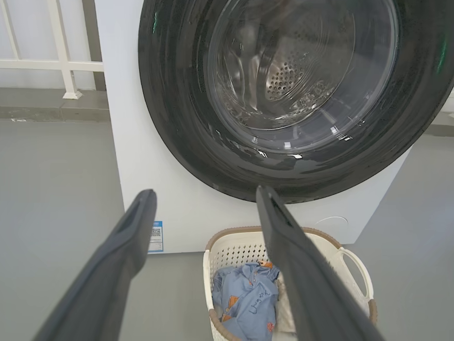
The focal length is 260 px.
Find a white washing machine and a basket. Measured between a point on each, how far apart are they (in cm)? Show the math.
White washing machine: pixel (282, 69), depth ≈ 43.2 cm
Basket: pixel (236, 246), depth ≈ 54.2 cm
Difference across the image ≈ 34.7 cm
Depth difference = 54.2 − 43.2 = 11.0 cm
Distance = √(difference across the image² + depth difference²) = √(34.7² + 11.0²) = 36.4 cm
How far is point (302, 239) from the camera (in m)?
0.080
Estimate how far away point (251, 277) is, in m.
0.498
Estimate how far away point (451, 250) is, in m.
0.703
